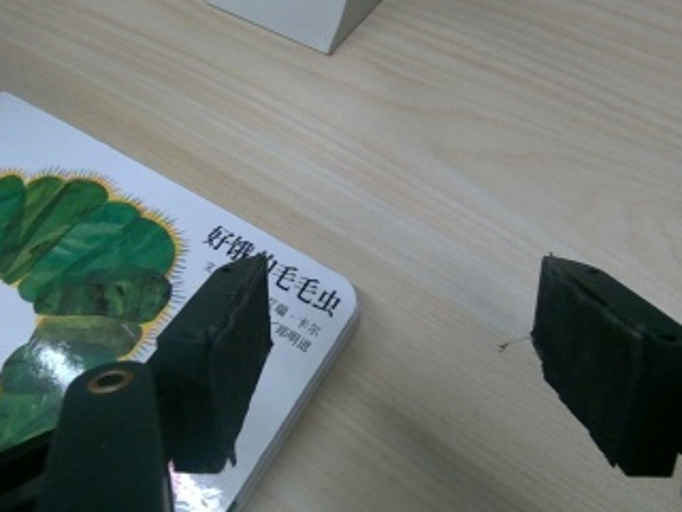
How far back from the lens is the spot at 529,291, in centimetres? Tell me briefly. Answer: From where the picture was taken, the spot at 529,291 is about 16 cm away.
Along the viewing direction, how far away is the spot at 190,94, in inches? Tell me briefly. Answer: The distance from the camera to the spot at 190,94 is 8 in.
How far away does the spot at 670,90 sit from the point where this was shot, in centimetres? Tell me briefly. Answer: Along the camera's viewing axis, the spot at 670,90 is 19 cm out.
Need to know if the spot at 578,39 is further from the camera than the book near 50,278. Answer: Yes.
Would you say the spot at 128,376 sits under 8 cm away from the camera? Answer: Yes.
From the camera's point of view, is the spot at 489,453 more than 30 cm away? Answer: No.
